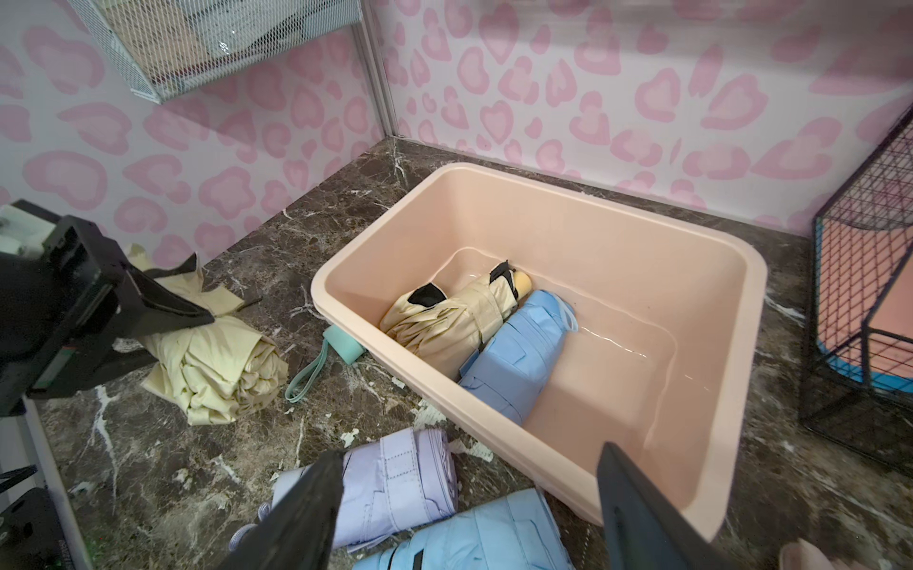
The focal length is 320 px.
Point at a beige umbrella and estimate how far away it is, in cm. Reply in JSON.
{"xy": [442, 327], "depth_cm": 30.2}
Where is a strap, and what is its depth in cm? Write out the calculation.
Pixel: (404, 491)
Edge pixels: (384, 483), (420, 476)
Apparent size = √((420 − 384)² + (483 − 476)²) = 37 px
True size ≈ 3.0 cm
Distance = focal length × true size / apparent size = 320 × 3.0 / 37 = 25.9 cm
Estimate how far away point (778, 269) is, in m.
0.393
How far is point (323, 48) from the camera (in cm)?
61.7
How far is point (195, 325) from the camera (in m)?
0.237
